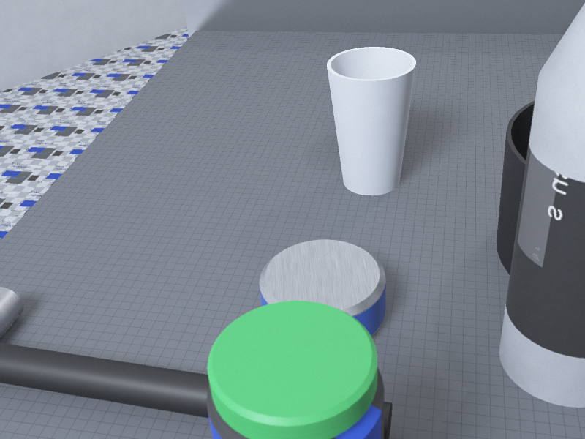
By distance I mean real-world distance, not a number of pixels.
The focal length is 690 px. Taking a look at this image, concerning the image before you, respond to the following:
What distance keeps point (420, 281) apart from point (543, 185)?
0.573ft

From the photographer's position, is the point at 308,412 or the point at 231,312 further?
the point at 231,312

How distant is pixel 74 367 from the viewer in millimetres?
420

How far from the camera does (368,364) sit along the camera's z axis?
254 mm

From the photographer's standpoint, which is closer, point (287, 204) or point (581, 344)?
point (581, 344)

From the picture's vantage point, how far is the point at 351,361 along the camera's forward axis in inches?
10.10

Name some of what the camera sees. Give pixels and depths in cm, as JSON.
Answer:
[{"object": "can", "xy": [328, 279], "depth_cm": 45.7}, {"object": "cup", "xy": [371, 115], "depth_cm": 55.1}]

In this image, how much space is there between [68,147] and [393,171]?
238.3 cm

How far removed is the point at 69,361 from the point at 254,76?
498mm

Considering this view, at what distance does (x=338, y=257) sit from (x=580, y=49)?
0.219 meters

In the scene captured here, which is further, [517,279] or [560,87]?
[517,279]

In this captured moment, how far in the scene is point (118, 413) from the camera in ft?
1.379

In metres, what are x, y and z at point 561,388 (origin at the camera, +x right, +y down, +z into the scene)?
(0.154, 0.097, 0.396)

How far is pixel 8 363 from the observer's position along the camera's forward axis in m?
0.430

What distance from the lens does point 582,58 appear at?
1.008 ft

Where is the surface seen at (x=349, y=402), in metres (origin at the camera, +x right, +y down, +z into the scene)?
(0.020, 0.064, 0.242)

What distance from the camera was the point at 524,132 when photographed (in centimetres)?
52.4

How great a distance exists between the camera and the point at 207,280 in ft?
1.709
